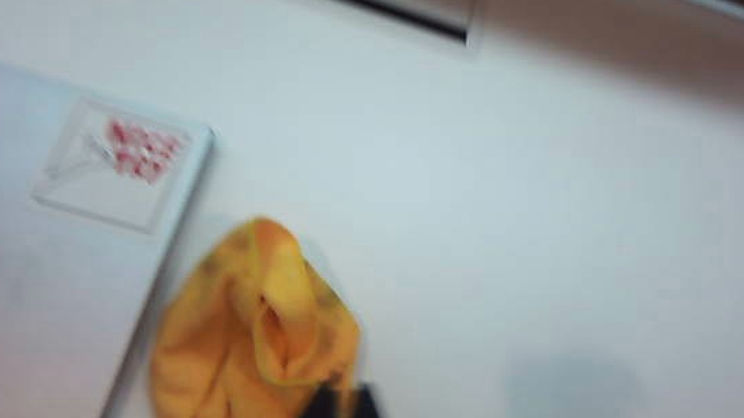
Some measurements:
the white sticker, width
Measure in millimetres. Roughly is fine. 78
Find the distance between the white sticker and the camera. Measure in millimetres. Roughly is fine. 424
